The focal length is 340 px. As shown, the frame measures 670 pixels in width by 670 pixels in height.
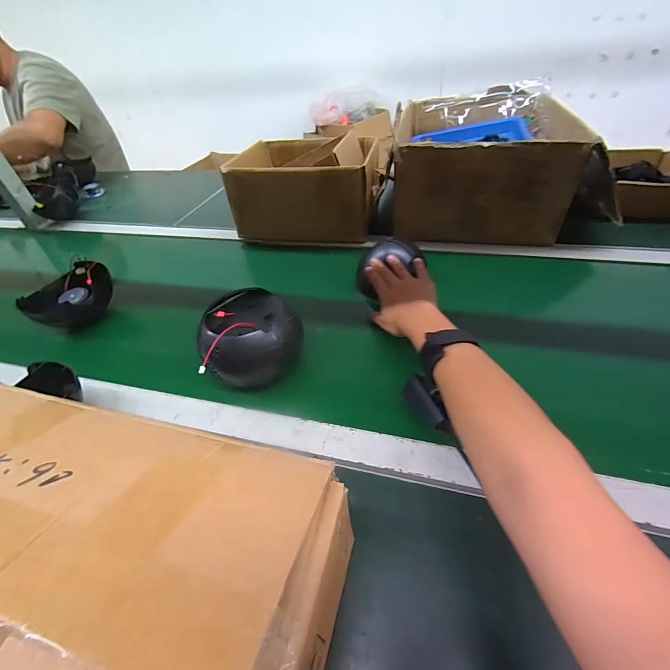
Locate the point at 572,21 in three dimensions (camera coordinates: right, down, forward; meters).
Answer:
(1.085, -1.429, 1.568)

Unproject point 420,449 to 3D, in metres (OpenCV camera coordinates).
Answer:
(0.090, 0.121, 0.365)

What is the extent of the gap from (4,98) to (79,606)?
1737mm

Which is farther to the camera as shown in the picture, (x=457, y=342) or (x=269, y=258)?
(x=269, y=258)

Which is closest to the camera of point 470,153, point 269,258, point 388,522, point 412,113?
point 388,522

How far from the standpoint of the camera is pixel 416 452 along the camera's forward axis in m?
0.363

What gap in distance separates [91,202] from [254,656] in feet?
3.860

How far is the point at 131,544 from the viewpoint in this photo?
0.170 m

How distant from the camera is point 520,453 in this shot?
0.708ft

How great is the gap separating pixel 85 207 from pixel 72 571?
1078 mm

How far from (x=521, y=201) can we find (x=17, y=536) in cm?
71.3

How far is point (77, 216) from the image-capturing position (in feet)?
2.949

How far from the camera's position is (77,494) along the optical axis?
0.636 feet

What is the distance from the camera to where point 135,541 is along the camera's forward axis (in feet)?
0.560

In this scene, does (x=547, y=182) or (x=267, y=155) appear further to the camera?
(x=267, y=155)

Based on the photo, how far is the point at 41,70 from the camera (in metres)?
1.086

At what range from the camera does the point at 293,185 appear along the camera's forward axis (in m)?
0.650

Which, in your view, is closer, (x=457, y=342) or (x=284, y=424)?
(x=457, y=342)

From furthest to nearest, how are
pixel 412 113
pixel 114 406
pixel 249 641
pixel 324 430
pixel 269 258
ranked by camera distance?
pixel 412 113 > pixel 269 258 > pixel 114 406 > pixel 324 430 > pixel 249 641

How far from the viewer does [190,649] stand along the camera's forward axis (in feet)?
0.440

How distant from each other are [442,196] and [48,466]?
0.638 meters

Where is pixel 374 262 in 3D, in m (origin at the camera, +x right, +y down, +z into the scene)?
(0.061, -0.114, 0.538)

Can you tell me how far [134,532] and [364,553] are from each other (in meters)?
0.203
